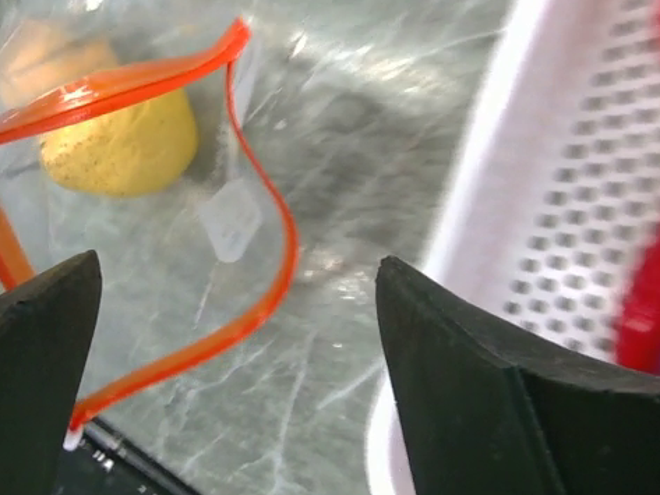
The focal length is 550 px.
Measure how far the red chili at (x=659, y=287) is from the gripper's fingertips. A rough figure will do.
0.20 meters
